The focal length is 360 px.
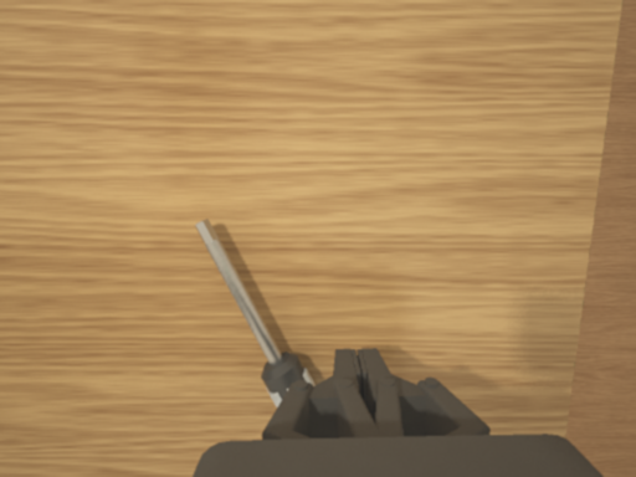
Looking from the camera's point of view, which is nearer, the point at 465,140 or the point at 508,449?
the point at 508,449

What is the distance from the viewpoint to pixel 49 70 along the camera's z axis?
6.25 inches

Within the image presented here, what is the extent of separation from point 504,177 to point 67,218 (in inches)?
8.22

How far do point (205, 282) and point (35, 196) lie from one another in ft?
0.289

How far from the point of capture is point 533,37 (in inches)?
6.29

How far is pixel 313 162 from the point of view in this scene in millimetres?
167

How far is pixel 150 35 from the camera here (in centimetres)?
15.7

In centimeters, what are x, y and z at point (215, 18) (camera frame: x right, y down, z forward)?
(-4.5, -9.6, 15.6)

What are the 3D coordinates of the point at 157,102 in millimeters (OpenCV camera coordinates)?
(-73, -62, 162)

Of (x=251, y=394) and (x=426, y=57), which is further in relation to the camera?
(x=251, y=394)

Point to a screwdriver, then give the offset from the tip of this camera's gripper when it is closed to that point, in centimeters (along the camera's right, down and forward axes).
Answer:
(278, 363), offset (-3.5, 0.1, 1.5)

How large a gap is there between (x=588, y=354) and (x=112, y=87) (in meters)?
1.339

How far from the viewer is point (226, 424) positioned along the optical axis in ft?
0.621

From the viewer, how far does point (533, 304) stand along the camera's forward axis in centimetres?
18.1

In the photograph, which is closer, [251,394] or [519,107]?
[519,107]

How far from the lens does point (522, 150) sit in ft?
0.551

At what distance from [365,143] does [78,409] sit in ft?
0.655

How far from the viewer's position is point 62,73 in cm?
15.9
